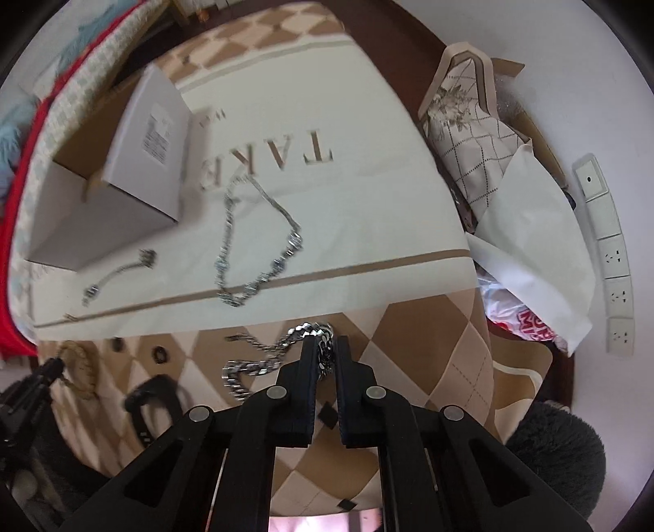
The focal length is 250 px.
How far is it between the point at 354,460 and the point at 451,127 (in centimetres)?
53.1

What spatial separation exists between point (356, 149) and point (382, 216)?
0.050 metres

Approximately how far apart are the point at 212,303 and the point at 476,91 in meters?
0.627

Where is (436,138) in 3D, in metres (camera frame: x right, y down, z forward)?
(0.223, -0.280, 0.415)

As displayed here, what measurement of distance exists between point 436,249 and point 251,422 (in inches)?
5.11

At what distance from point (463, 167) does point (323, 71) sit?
1.186 ft

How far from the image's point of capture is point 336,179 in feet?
0.489

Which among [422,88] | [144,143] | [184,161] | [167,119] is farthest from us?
[422,88]

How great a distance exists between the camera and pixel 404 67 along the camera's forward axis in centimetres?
64.3

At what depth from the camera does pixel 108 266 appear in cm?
16.5

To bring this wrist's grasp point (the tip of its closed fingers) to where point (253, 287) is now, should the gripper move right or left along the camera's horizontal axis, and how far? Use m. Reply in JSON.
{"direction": "left", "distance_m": 0.044}

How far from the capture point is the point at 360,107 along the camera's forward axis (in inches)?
6.07

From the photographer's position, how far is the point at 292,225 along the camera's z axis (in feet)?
0.486

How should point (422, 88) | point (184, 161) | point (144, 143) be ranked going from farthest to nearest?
point (422, 88) > point (184, 161) > point (144, 143)

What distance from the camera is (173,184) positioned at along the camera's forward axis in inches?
5.89

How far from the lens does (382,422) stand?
0.212 ft

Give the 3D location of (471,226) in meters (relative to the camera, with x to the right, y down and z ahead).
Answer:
(0.310, -0.107, 0.460)

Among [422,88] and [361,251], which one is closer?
[361,251]

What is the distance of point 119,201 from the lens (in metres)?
0.106

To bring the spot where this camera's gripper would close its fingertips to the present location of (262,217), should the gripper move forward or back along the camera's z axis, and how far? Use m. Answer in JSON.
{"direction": "forward", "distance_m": 0.022}

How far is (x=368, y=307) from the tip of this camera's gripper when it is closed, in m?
0.032

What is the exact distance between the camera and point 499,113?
0.409 meters

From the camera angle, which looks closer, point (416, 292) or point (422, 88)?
point (416, 292)

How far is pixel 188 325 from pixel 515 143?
668 mm

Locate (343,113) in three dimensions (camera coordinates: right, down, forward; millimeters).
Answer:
(13, -119, 155)

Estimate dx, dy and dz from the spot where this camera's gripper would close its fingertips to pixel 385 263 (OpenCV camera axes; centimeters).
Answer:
(3.3, -4.5, 1.1)

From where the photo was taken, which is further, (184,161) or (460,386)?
(184,161)
